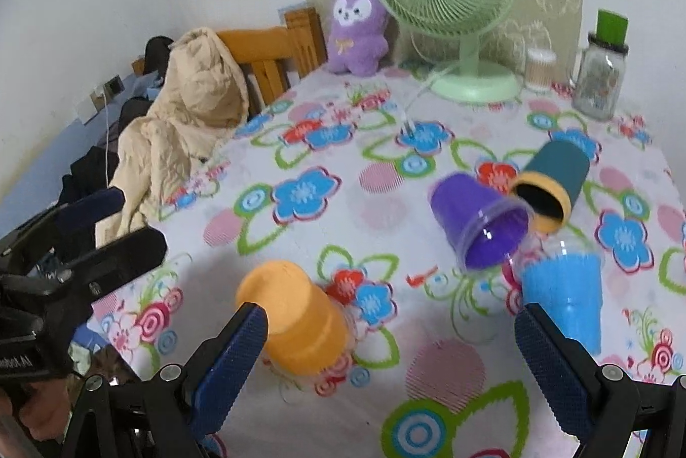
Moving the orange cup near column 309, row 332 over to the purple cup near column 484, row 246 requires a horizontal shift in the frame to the right.
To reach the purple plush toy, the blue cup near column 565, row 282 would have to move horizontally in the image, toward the left.
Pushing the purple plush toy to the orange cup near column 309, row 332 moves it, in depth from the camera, closer
